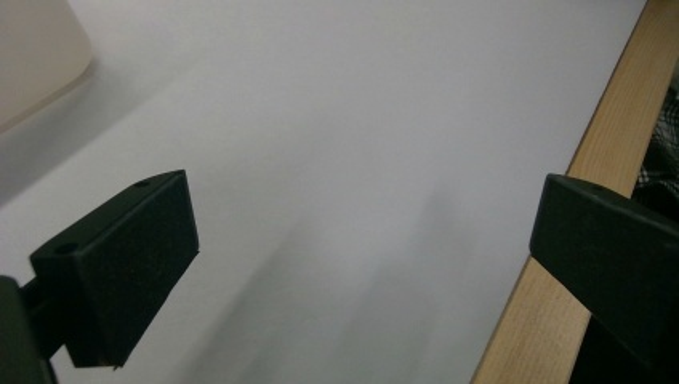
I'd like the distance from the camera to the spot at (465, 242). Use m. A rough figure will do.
I'd say 0.13 metres.
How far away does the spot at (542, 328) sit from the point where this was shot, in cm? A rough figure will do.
Roughly 12 centimetres.
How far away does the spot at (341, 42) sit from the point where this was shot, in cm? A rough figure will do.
I'd estimate 20 centimetres.
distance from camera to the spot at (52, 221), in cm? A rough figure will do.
Close to 14 centimetres.
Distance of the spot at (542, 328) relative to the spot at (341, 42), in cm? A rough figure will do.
Around 17 centimetres, point to point.
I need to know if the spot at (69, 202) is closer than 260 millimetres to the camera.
Yes
